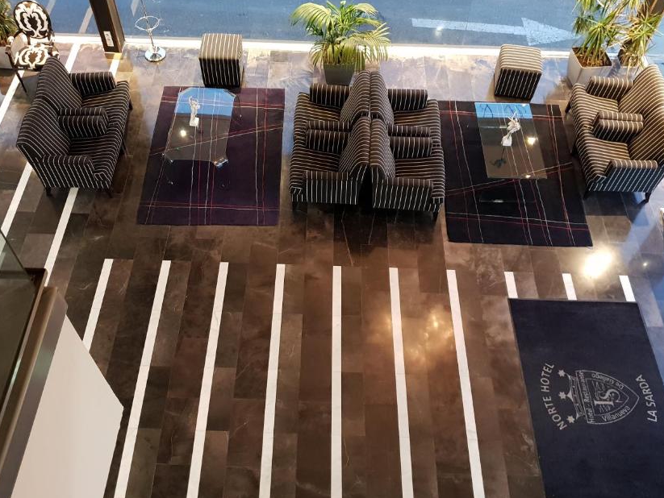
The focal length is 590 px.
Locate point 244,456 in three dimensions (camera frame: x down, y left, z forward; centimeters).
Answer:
(200, 84, 563)

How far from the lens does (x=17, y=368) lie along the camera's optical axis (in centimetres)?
304

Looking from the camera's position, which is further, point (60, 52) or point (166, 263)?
point (60, 52)

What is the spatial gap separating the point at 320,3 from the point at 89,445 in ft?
22.5

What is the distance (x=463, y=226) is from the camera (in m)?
7.33

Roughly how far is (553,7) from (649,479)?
21.8 feet

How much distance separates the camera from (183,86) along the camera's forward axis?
867cm

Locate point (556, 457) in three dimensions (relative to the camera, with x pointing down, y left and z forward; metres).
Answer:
(2.02, -2.17, 5.77)

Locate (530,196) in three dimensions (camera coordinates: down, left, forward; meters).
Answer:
(-0.68, -2.55, 7.64)

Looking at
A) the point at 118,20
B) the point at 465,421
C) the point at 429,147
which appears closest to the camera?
the point at 465,421

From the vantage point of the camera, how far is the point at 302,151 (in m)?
7.35

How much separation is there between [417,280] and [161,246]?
3.07m

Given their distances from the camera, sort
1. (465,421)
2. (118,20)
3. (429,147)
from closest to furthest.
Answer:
1. (465,421)
2. (429,147)
3. (118,20)

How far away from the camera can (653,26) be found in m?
8.49

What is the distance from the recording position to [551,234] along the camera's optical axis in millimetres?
7295

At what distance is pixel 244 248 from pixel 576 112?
15.6ft

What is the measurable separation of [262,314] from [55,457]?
119 inches

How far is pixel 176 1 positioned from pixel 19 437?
25.1 ft

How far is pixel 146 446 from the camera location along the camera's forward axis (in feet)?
18.5

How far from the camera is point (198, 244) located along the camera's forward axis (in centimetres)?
705

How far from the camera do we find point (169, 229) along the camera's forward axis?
23.5ft

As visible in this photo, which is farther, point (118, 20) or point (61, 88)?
point (118, 20)

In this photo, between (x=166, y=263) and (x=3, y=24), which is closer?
(x=166, y=263)
